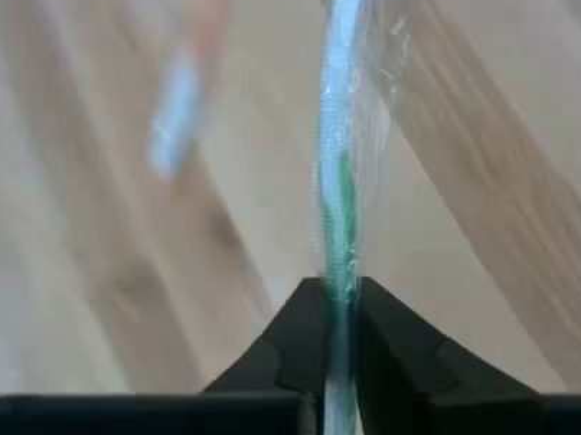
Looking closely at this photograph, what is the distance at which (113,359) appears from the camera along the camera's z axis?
0.215 metres

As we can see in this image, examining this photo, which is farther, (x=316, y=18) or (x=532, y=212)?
(x=316, y=18)

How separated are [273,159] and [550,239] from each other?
0.121m

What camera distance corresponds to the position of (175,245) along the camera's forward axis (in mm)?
218

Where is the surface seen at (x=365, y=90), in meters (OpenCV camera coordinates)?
(0.034, -0.057, 0.210)

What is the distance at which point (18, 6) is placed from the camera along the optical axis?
0.862ft

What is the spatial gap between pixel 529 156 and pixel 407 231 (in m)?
0.059

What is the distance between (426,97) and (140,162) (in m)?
0.138

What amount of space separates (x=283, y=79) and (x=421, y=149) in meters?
0.072

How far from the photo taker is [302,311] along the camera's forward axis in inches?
3.33

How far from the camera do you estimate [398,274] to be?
0.194 m

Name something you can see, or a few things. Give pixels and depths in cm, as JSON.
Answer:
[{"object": "green-accented toothbrush", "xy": [338, 170], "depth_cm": 10.4}]

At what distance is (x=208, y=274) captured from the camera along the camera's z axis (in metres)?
0.212

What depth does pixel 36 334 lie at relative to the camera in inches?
8.89

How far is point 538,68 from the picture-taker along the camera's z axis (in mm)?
195

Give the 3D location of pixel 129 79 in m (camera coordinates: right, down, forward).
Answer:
(-0.082, -0.070, 0.239)

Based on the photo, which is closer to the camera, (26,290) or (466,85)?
(466,85)

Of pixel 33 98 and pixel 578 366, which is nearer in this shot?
pixel 578 366
